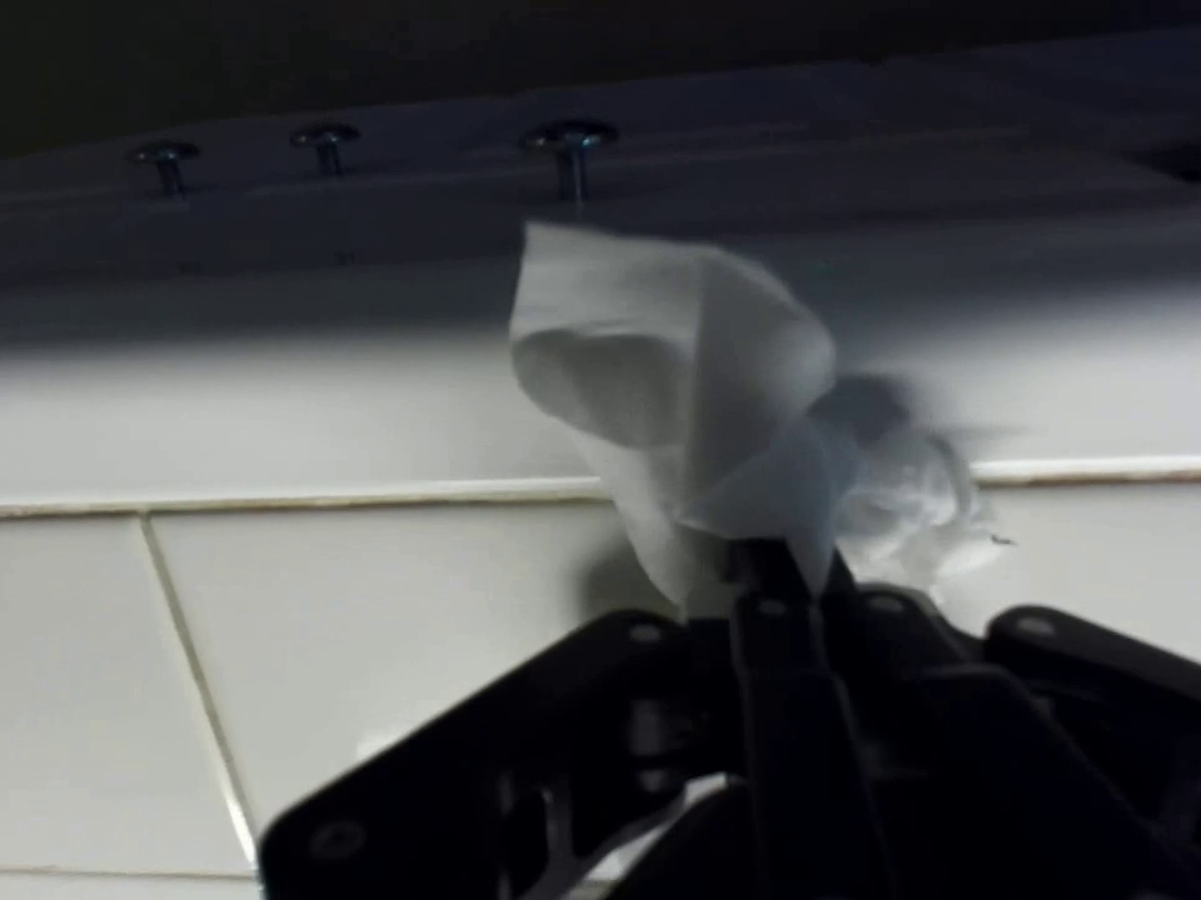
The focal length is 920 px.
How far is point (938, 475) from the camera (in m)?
0.157
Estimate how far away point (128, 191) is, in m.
0.412
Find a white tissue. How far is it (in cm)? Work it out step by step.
Location: (673, 354)
Opposite edges: (625, 525), (823, 325)
Apparent size = √((823 − 625)² + (525 − 325)²) = 281 px
Physical size ≈ 4.6 cm
Distance from the camera = focal length × physical size / apparent size = 920 × 4.6 / 281 = 15.1 cm
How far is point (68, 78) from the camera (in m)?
1.048
